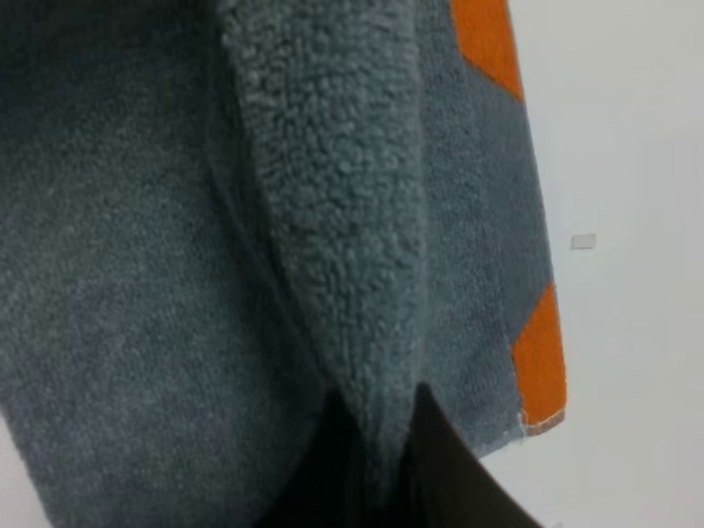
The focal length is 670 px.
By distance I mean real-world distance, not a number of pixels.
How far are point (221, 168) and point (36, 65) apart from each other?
1.53 inches

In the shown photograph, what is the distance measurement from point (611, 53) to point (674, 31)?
0.026 m

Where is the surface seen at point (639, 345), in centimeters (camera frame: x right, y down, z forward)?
(10.6, 3.0, 25.2)

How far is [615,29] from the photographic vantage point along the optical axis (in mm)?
222

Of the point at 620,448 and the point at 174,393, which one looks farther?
the point at 174,393

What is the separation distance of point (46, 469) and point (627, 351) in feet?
0.660

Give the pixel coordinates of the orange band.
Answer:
(539,352)

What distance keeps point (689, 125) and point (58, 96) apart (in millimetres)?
207

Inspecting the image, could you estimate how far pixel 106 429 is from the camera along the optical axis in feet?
0.444

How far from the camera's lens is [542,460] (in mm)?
249

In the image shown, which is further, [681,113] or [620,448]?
[681,113]

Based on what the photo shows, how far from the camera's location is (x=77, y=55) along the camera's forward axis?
13.0cm

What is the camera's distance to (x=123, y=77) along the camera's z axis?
0.133m

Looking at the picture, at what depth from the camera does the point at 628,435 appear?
0.323 feet

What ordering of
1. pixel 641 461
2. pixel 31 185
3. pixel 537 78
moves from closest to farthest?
pixel 641 461 < pixel 31 185 < pixel 537 78

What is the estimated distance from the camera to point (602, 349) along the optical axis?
247 mm

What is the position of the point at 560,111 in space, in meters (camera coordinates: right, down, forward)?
(0.068, -0.051, 0.223)

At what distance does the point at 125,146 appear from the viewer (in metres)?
0.133
